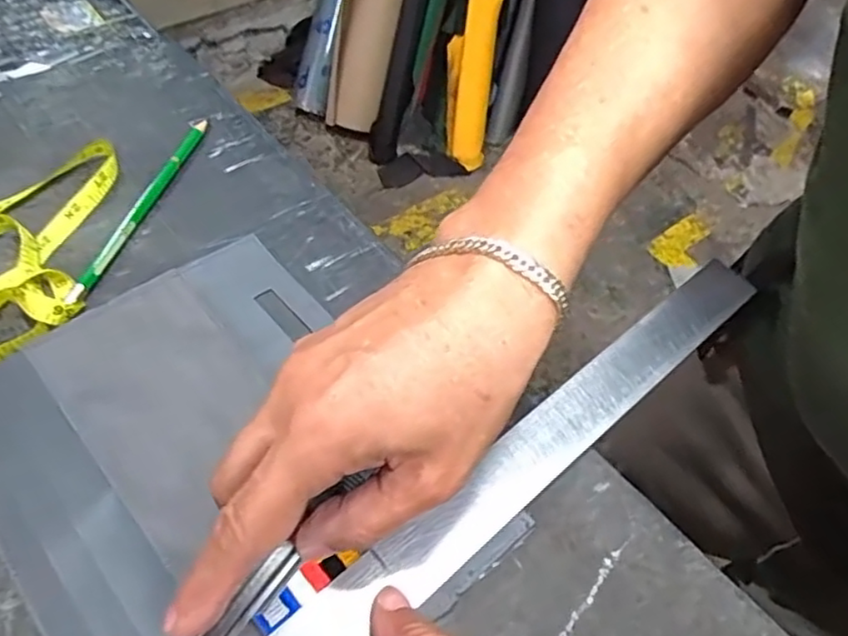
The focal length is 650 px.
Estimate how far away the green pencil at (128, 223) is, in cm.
38.0
